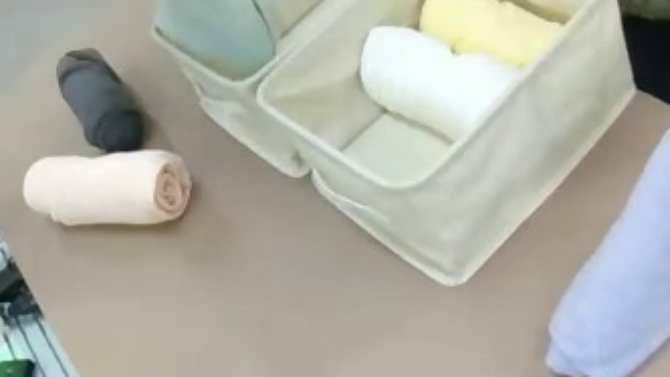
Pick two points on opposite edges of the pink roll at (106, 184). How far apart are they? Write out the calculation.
Physical size ≈ 7.5 cm
Edge pixels: (106, 156), (106, 222)
Size in pixels = 222 - 156 = 66 px
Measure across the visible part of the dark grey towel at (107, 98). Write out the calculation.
Physical size ≈ 7.5 cm
Edge pixels: (77, 115), (129, 87)
Size in pixels = √((129 - 77)² + (115 - 87)²) = 59 px
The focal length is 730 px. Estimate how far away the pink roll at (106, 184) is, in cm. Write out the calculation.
Depth = focal length · physical size / size in pixels = 730 · 7.5 / 66 = 83.0 cm
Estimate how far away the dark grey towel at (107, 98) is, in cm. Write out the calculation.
Depth = focal length · physical size / size in pixels = 730 · 7.5 / 59 = 92.8 cm
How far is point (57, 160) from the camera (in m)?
0.861
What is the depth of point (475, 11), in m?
0.688
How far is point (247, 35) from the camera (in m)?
0.677
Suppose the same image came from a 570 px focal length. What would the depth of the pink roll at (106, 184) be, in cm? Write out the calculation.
Depth = focal length · physical size / size in pixels = 570 · 7.5 / 66 = 64.8 cm
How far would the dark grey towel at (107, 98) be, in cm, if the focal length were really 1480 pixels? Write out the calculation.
Depth = focal length · physical size / size in pixels = 1480 · 7.5 / 59 = 188.1 cm
